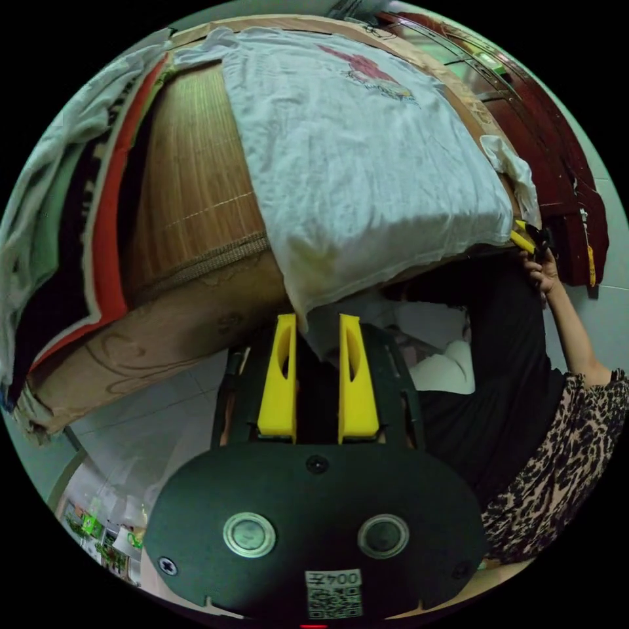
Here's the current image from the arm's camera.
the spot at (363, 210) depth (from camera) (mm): 143
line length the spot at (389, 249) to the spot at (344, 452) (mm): 191
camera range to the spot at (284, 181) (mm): 116
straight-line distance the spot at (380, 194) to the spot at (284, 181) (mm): 92
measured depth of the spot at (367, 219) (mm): 145
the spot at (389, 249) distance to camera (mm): 182
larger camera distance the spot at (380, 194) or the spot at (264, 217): spot at (380, 194)
